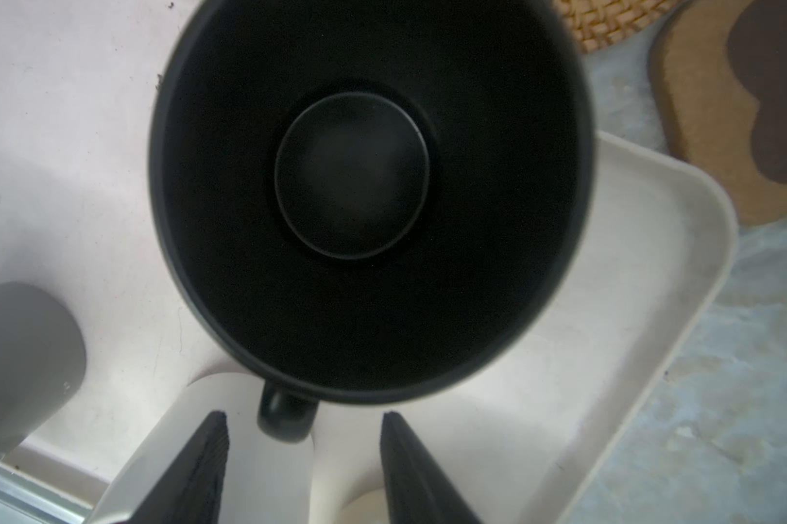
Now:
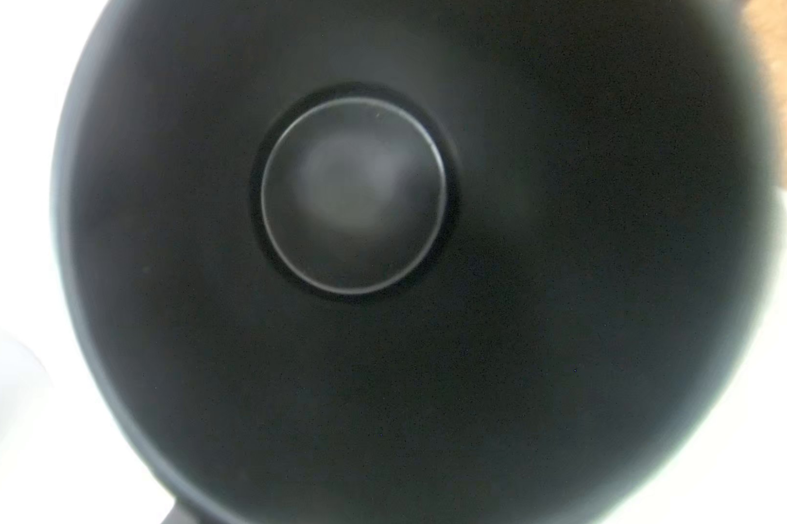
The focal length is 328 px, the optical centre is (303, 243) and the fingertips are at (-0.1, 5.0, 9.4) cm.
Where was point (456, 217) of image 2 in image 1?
[438, 189]
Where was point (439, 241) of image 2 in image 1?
[425, 209]
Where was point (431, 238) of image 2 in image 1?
[418, 208]
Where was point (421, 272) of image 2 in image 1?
[412, 235]
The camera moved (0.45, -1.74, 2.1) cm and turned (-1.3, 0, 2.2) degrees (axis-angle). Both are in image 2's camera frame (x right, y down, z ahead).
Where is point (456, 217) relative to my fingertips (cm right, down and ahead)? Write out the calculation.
Match in image 1: (438, 189)
Lens distortion: small
Corrected for the turn = (438, 189) rotated by (1.3, 0, -2.2) degrees = (436, 176)
Shift in y = 176 - 217 = -41 px
Pixels from centre = 176 - 243 = -67 px
Depth = (focal length × move down - pixels from centre × move ahead) / shift = (328 × (-1.74) - (-67) × 2.1) / (-41) = (-570.72 - (-140.7)) / (-41) = -430.02 / (-41) = 10.5 cm
Right of the camera = (x - centre x) × depth / focal length = (456 - 303) × 10.5 / 328 = 4.9 cm
Down from the camera = (y - centre y) × depth / focal length = (217 - 243) × 10.5 / 328 = -0.8 cm
From the fingertips = (right, down, depth) - fingertips = (4.9, -0.8, 10.5) - (-0.1, 5.0, 9.4) = (5.0, -5.8, 1.1) cm
Between the fingers? no
